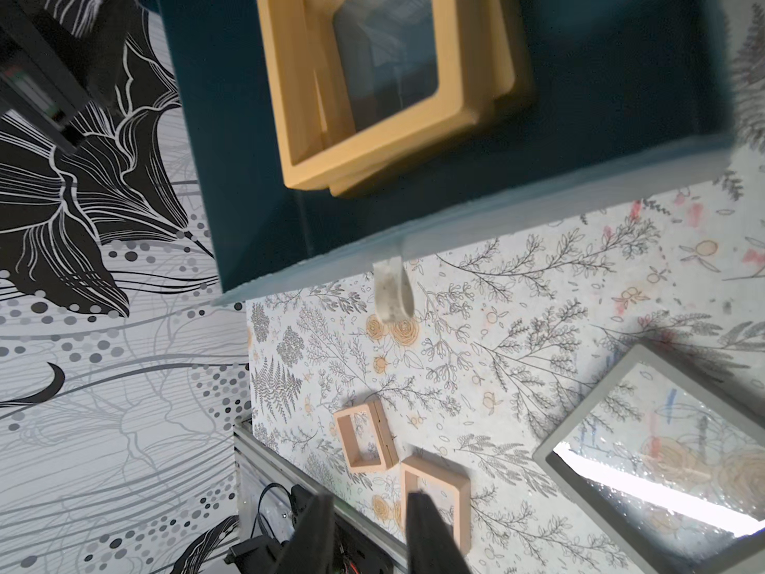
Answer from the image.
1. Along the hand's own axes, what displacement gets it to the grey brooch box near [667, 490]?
Right 19.0 centimetres / down 10.7 centimetres / forward 9.2 centimetres.
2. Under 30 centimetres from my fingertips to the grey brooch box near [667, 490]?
Yes.
